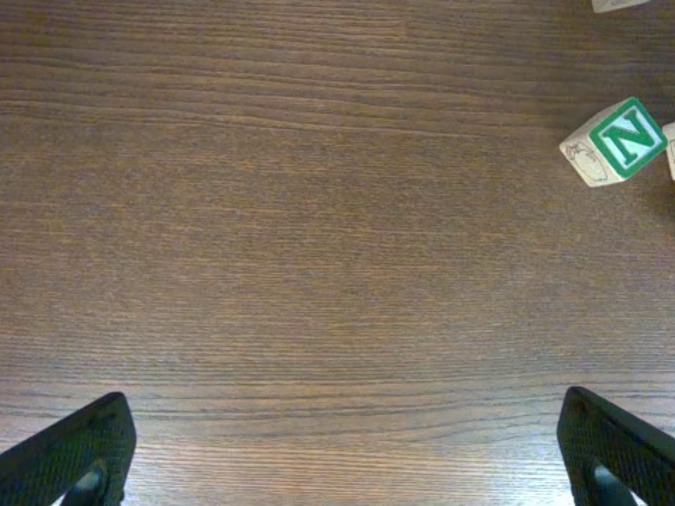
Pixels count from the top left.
### Estimate depth: the spot at pixel (471, 332). Answer in a sentence.
The distance between the lens and the spot at pixel (471, 332) is 249mm.

### how far is it the spot at pixel (650, 316) to the spot at pixel (471, 332)
Answer in a sentence.
Between the spot at pixel (650, 316) and the spot at pixel (471, 332), the distance is 100mm.

### Distance from the spot at pixel (298, 162) to the spot at pixel (339, 347)? Answer in a sentence.
A straight line from the spot at pixel (339, 347) to the spot at pixel (298, 162) would be 104mm long.

### Can you estimate how far the spot at pixel (336, 182) is from the spot at pixel (433, 156)? Answer in a sentence.
The spot at pixel (336, 182) lies at a distance from the spot at pixel (433, 156) of about 54mm.

### Estimate the camera's range to the spot at pixel (433, 156). Answer in a sentence.
The camera is separated from the spot at pixel (433, 156) by 247mm.

### How far does the camera sit from the spot at pixel (298, 162)? Answer in a sentence.
From the viewpoint of this photo, the spot at pixel (298, 162) is 249mm away.

### Give me the depth of the spot at pixel (339, 347). Answer in a sentence.
In this image, the depth of the spot at pixel (339, 347) is roughly 251mm.

### What's the z-distance of the spot at pixel (336, 182) from the camera? Answer in a sentence.
From the look of it, the spot at pixel (336, 182) is 249mm from the camera.

